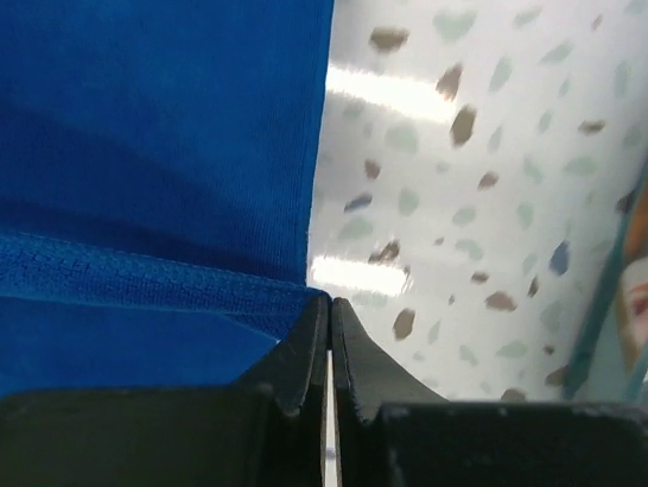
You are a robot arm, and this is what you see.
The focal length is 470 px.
Between the surface at (55,193) and the surface at (570,360), what's the distance? Report lengths in cm. Answer in a sentence.
=> The actual distance between the surface at (55,193) and the surface at (570,360) is close to 31.5 cm.
Which is closer to the camera if you compare the surface at (618,113) and the surface at (55,193)? Answer in a sentence.
=> Comparing the surface at (618,113) with the surface at (55,193), the nearer to the camera is the surface at (55,193).
Which one's further back, the surface at (319,67) or the surface at (570,360)? Answer in a sentence.
=> Out of the surface at (319,67) and the surface at (570,360), the one further from the camera is the surface at (570,360).
Tell me the distance from the viewpoint to the surface at (364,134). Report lengths in cm. Answer in a sentence.
=> The z-distance from the camera to the surface at (364,134) is 24.9 cm.
distance camera the surface at (133,177)
Report lengths in cm. Answer in a sentence.
=> The surface at (133,177) is at a depth of 22.2 cm.
Tell me how far into the scene the surface at (306,20) sits, measured from the camera. Report lengths in cm. Answer in a sentence.
=> Measured from the camera, the surface at (306,20) is 22.0 cm away.
